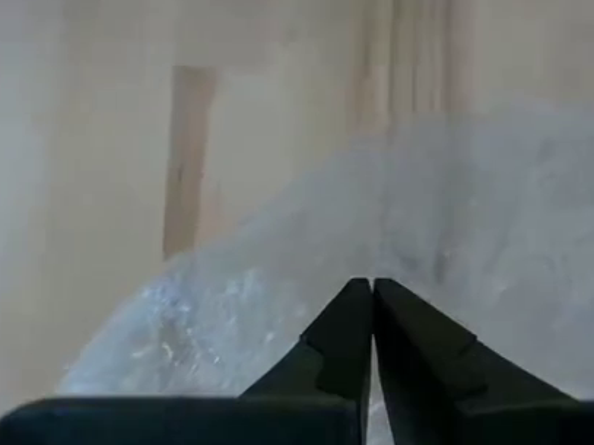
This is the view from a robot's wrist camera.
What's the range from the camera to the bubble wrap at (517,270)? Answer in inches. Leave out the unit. 8.7
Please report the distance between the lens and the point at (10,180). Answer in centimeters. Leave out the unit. 20.3
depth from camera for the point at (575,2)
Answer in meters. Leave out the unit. 0.226
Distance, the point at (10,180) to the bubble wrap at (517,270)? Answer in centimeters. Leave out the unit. 22.9
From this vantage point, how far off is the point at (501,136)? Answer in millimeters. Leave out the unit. 221
